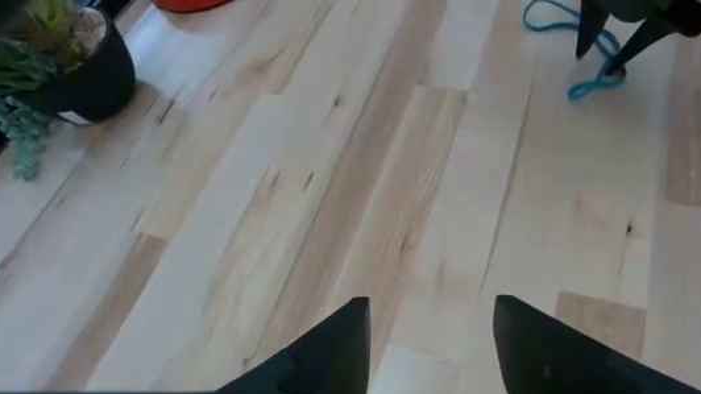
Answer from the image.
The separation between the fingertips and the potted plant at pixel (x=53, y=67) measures 14.9 in.
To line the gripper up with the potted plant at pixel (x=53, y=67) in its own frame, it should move 10.7 in left and 2.8 in up.
